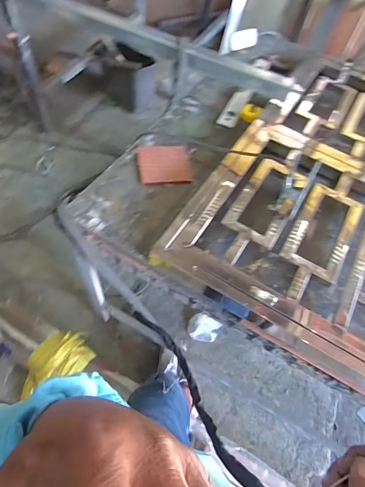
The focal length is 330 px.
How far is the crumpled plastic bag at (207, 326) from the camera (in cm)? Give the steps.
Edge pixels: (189, 320), (217, 336)
True size ≈ 13.8 cm
Size in the image = √((217 − 189)² + (336 − 320)²) = 32 px
Distance = focal length × true size / size in the image = 330 × 13.8 / 32 = 142.3 cm
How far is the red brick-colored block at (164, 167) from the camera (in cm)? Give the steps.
Edge pixels: (137, 165), (192, 165)
True size ≈ 15.7 cm
Size in the image = 192 − 137 = 55 px
Distance = focal length × true size / size in the image = 330 × 15.7 / 55 = 94.2 cm
